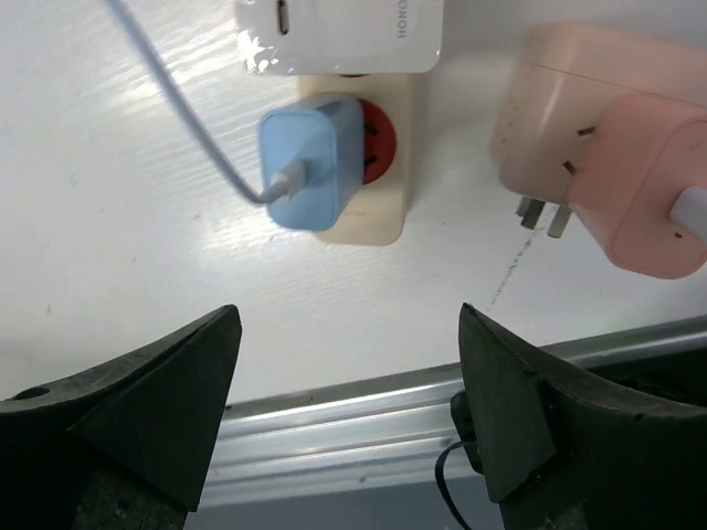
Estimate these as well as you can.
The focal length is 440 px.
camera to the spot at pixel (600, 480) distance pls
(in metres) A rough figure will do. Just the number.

0.06

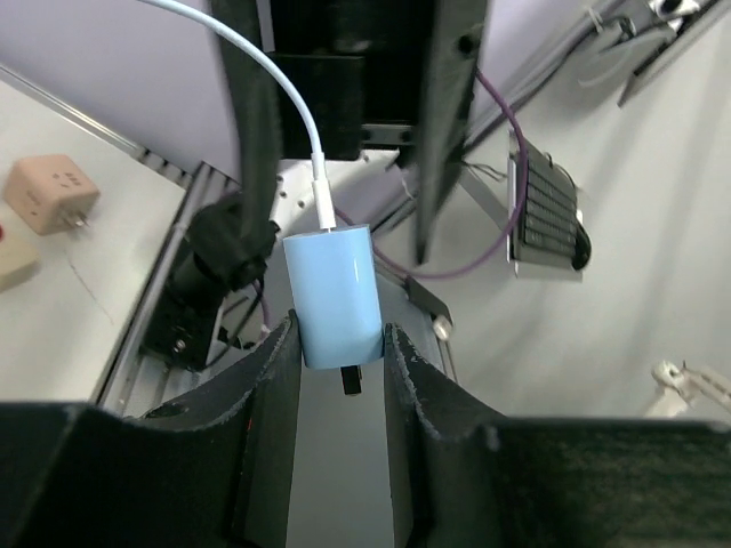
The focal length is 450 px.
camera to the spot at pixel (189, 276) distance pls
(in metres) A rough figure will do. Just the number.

0.49

